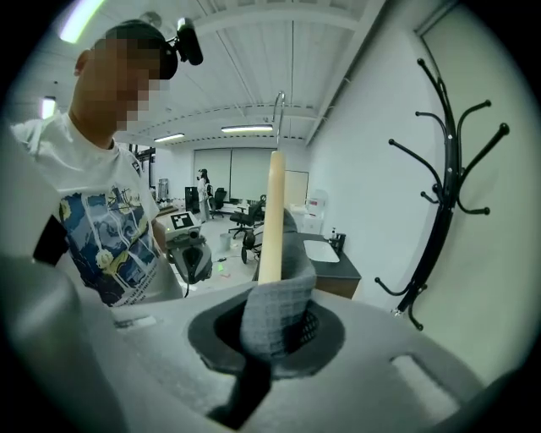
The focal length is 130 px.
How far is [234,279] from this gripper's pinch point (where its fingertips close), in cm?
184.4

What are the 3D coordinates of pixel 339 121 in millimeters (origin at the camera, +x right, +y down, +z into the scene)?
(956, -1334, 1437)

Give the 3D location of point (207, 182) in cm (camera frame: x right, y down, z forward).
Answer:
(-221.6, -115.3, 406.1)

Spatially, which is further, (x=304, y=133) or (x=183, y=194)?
(x=183, y=194)

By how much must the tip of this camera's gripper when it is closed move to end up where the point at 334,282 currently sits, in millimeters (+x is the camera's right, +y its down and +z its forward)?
(453, 427, 689)

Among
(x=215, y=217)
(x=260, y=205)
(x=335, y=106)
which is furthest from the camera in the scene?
(x=215, y=217)

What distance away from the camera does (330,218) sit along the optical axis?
1.693 meters

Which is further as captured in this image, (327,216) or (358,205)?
(327,216)

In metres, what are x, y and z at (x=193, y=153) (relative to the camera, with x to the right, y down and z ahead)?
(-3.402, -2.693, 4.700)

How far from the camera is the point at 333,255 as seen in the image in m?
1.066

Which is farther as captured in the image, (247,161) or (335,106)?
(247,161)

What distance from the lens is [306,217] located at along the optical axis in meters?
2.086

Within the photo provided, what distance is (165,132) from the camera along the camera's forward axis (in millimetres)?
2955

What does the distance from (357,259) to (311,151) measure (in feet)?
12.089

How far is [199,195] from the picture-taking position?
3.945m

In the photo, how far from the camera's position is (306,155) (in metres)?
4.096

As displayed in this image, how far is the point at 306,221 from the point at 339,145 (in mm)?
1267

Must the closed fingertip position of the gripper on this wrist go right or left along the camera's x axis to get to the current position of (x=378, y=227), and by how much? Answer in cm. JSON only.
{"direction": "right", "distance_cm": 71.9}

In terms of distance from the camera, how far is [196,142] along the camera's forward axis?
4577 millimetres

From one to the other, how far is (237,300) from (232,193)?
520.6cm

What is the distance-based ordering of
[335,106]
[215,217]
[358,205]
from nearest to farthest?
1. [358,205]
2. [335,106]
3. [215,217]

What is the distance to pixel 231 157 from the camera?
183.44 inches

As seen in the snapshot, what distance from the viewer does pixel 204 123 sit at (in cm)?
293.6

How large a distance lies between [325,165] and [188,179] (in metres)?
5.473

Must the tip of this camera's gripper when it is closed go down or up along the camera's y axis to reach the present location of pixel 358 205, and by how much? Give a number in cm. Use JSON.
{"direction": "up", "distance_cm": 13.8}

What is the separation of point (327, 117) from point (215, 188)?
4.576 meters

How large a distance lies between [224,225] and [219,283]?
2293 mm
